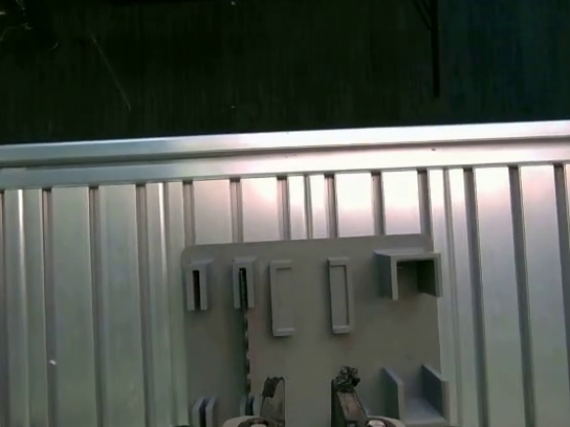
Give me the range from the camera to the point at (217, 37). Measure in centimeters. 117.2 cm.
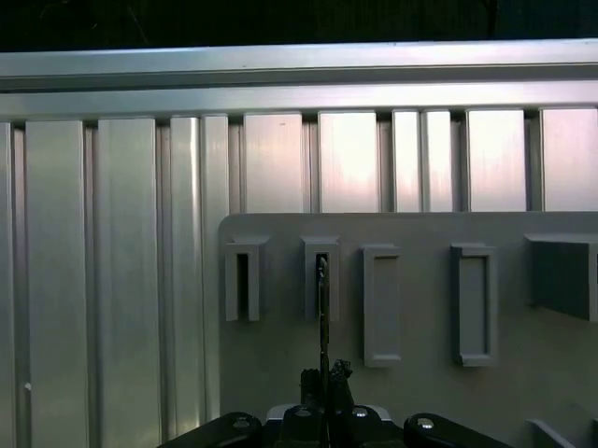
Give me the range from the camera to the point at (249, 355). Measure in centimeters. 19.2 cm.
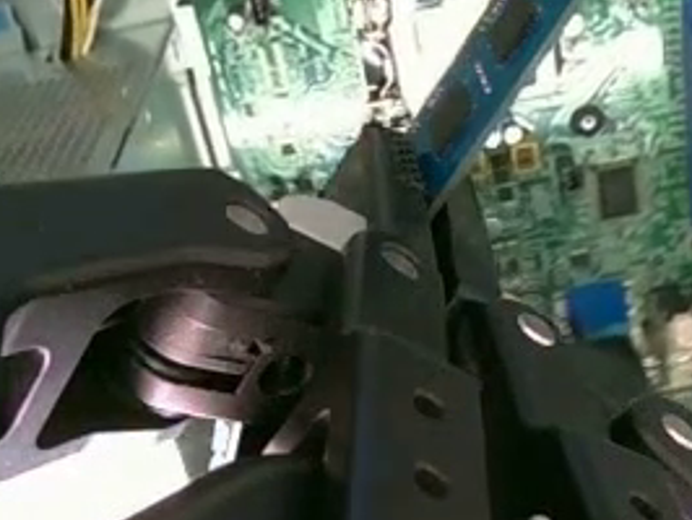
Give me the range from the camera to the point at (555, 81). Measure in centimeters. 35.4 cm.
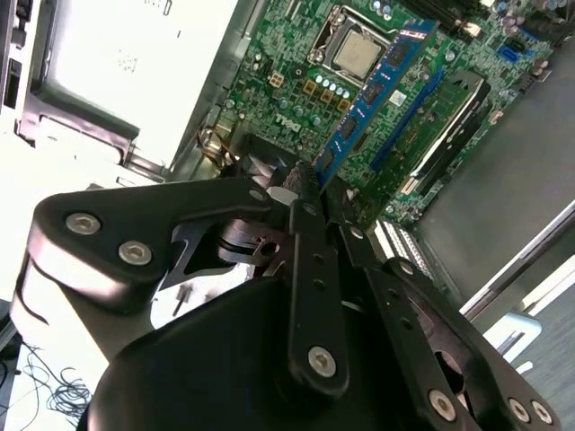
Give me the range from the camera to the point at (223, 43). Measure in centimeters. 19.9 cm.
